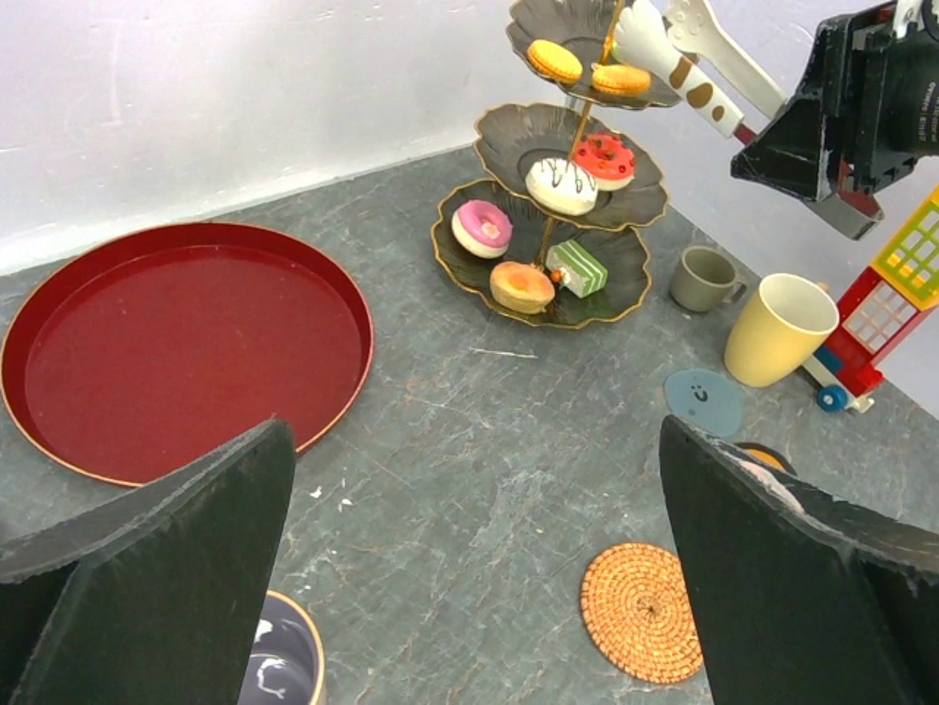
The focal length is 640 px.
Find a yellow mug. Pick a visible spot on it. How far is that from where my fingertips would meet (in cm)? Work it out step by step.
Where the fingertips would meet: at (474, 434), depth ≈ 14.9 cm
Yellow mug: at (782, 326), depth ≈ 59.4 cm
Forward = object depth − fingertip depth = 59.4 − 14.9 = 44.5 cm
Right of the fingertips ≈ 28.4 cm
Down from the fingertips ≈ -4.5 cm
Straight-line distance = √(forward² + right² + down²) = √(44.5² + 28.4² + (-4.5)²) = 53.0 cm
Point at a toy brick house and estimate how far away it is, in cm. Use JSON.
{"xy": [936, 257], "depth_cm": 54.9}
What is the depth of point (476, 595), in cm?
48.0
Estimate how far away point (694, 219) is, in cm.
89.6
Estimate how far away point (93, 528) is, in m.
0.085
